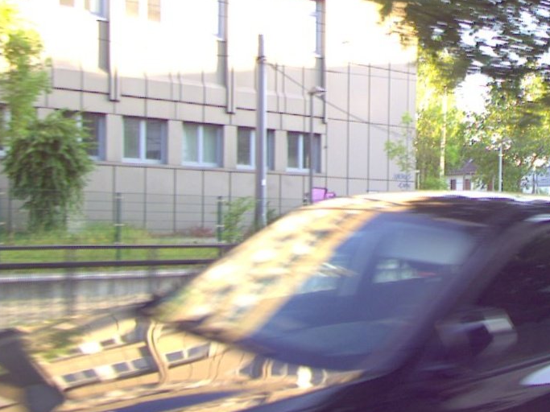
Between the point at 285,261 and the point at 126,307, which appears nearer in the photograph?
the point at 285,261

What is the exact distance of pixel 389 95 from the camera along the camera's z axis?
3437 cm

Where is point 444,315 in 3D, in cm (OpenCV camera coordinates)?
(77, 48, 354)

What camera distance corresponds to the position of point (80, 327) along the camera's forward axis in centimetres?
292

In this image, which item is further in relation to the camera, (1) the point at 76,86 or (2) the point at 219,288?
(1) the point at 76,86

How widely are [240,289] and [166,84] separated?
86.2ft

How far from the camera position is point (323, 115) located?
32.4m

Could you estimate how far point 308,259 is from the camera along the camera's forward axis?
2.86m

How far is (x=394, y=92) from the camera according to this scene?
34.5 m

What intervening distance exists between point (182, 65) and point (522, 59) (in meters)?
24.2

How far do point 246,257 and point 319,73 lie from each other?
29504 millimetres

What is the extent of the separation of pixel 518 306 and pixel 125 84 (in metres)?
26.0

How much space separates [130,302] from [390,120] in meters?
31.6

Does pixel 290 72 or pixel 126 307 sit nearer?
pixel 126 307

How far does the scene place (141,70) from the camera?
28.5 metres

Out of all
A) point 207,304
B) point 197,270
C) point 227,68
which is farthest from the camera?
point 227,68

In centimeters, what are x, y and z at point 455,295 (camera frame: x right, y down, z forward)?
(84, 40, 364)

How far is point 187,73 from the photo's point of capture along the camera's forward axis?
29.4 meters

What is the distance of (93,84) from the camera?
27468 mm

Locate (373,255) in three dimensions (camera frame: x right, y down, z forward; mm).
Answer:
(358, 173, 2871)

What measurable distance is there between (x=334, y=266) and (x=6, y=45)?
55.1ft

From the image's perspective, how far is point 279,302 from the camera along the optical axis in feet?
11.5

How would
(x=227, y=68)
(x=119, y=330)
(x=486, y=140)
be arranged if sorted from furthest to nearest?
1. (x=486, y=140)
2. (x=227, y=68)
3. (x=119, y=330)
